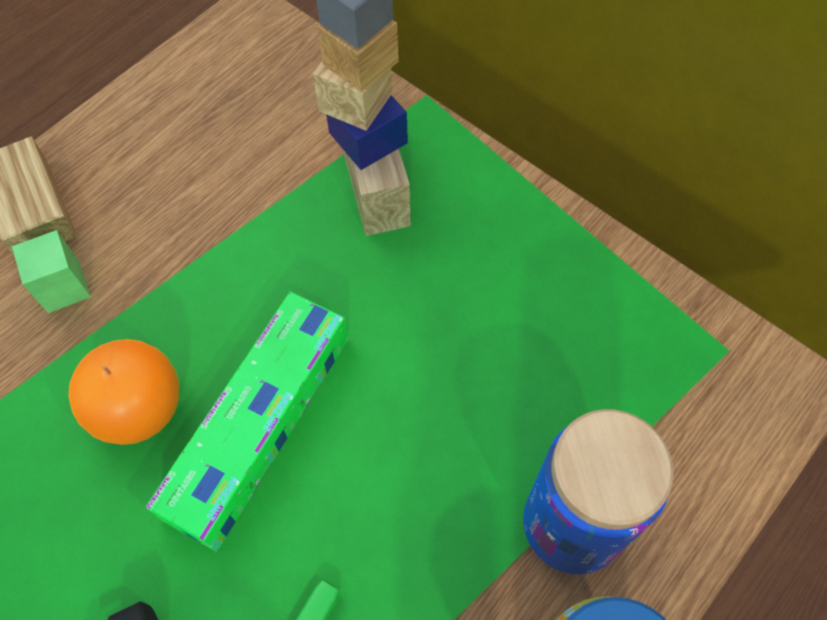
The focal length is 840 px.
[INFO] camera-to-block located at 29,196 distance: 25.8 inches
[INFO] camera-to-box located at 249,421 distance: 22.2 inches
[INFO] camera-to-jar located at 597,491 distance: 17.2 inches
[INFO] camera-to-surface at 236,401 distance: 22.5 inches
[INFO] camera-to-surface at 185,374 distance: 24.4 inches
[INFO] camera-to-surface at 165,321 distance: 25.2 inches
